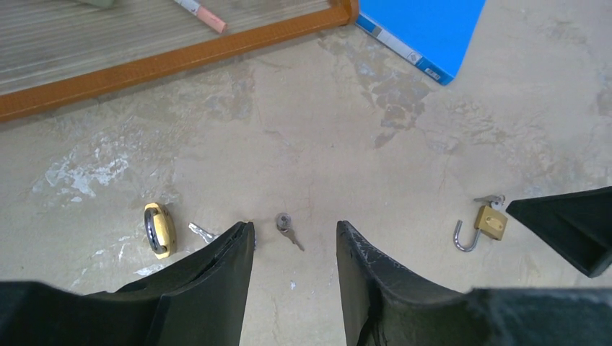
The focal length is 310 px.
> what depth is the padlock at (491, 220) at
About 15.0 inches
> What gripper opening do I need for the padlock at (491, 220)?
About 1.5 inches
